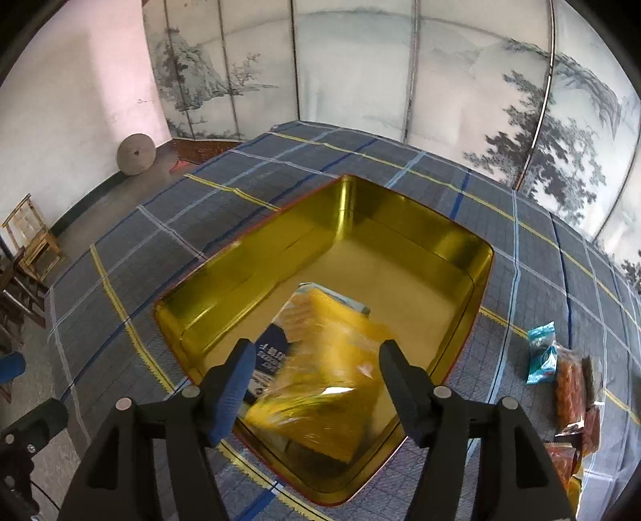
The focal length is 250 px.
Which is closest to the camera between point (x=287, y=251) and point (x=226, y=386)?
point (x=226, y=386)
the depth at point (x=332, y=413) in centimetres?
13.1
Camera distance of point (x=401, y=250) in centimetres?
24.5
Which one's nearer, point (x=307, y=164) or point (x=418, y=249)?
point (x=418, y=249)
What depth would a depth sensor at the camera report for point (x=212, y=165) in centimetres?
40.2
